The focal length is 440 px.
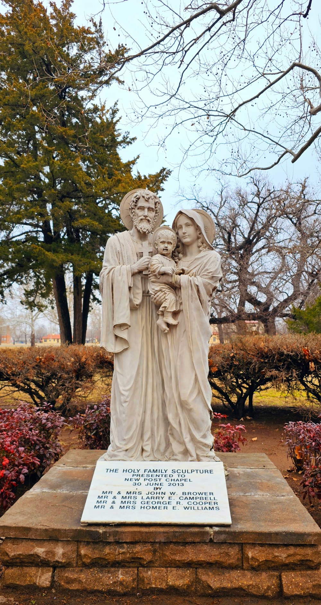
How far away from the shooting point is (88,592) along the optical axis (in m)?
2.70

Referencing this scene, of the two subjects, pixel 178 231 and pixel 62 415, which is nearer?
pixel 178 231

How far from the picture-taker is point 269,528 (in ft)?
8.87

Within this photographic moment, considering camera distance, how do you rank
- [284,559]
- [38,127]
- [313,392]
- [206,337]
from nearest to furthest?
[284,559]
[206,337]
[313,392]
[38,127]

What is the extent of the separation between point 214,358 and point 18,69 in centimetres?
1280

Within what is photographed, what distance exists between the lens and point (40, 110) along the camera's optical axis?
44.6ft

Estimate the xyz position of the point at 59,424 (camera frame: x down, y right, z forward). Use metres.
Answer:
(1.36, -1.13, 4.88)

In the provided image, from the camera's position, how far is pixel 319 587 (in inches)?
104

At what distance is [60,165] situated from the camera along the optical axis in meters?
14.1

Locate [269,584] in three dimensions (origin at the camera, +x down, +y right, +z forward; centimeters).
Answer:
(173, 67, 267)

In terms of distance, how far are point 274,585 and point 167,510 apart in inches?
30.5

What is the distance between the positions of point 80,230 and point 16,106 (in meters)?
4.66

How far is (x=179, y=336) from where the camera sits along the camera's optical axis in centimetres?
358

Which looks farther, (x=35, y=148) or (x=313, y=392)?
(x=35, y=148)

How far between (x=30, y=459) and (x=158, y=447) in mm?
1412

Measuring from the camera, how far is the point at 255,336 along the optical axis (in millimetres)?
8859

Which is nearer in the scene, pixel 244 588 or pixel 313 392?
pixel 244 588

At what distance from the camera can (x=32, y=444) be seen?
4605 mm

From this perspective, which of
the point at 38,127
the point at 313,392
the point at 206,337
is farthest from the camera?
the point at 38,127

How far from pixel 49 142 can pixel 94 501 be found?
14695 millimetres

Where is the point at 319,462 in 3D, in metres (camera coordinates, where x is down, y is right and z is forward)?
(1.49, 1.48, 4.06)

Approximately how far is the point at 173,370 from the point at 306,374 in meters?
5.07

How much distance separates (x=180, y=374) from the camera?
3.47m
